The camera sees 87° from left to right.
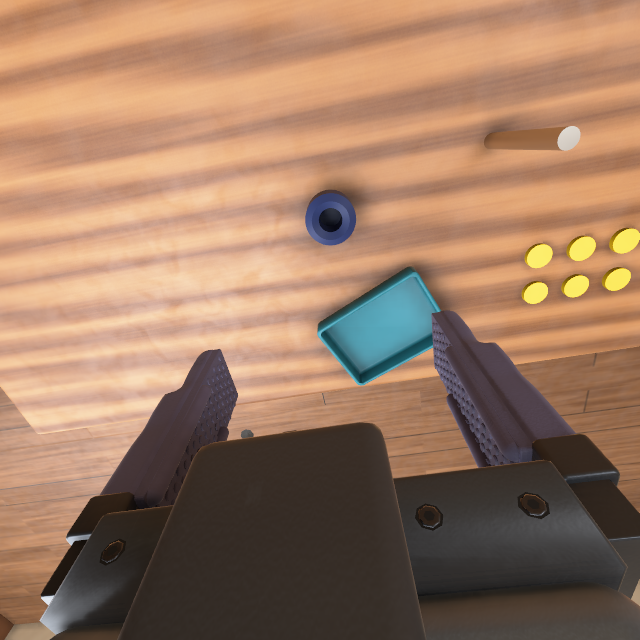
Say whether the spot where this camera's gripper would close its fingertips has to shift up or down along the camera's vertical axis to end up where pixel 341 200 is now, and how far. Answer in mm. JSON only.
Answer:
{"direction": "up", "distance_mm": 144}

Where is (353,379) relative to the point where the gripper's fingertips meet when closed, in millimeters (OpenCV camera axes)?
(44, 67, 323)

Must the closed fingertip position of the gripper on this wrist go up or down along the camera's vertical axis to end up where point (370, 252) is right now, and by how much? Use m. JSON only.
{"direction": "up", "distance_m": 0.101}

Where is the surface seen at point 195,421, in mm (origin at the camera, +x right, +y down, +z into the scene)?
(-43, 35, 116)

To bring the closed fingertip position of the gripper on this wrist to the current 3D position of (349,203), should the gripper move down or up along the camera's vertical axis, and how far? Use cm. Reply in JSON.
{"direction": "up", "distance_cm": 14.2}

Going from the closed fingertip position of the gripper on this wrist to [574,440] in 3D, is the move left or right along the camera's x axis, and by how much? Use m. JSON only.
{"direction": "right", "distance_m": 0.054}

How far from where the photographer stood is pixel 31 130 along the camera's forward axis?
0.366m

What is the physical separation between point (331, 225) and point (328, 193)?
0.051 metres

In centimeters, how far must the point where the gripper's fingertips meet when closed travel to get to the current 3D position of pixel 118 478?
9.1

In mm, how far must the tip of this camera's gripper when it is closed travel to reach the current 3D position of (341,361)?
312

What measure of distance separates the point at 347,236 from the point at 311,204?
52 mm

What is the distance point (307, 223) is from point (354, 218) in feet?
0.169

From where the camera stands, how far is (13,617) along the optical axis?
8.157 ft

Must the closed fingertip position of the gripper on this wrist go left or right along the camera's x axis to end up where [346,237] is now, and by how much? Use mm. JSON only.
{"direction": "right", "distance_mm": 26}

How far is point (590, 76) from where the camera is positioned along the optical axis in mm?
340

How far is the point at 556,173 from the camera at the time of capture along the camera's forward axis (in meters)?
0.381

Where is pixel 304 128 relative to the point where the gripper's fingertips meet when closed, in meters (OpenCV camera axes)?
(-0.020, -0.222, 0.206)

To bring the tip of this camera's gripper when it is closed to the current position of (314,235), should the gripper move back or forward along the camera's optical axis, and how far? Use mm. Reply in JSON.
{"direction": "forward", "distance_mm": 220}

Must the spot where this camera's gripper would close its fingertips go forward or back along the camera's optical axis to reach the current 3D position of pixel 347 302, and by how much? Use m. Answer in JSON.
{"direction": "forward", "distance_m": 0.298}

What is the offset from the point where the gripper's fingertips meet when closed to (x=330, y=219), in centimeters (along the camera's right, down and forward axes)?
(0.9, -13.6, 24.6)
